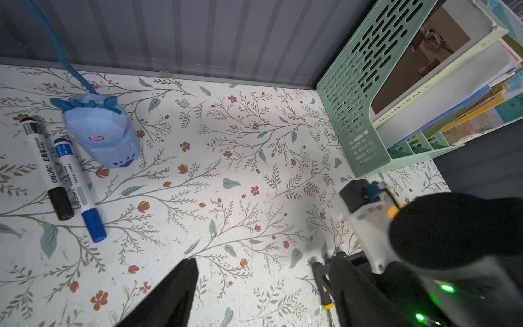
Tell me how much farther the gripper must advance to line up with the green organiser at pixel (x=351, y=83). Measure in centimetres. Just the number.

36.5

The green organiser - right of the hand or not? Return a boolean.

true

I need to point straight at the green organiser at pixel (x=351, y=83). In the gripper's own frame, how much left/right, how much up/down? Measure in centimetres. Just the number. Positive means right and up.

[19.6, 5.3]

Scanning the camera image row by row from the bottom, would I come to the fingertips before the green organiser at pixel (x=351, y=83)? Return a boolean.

true

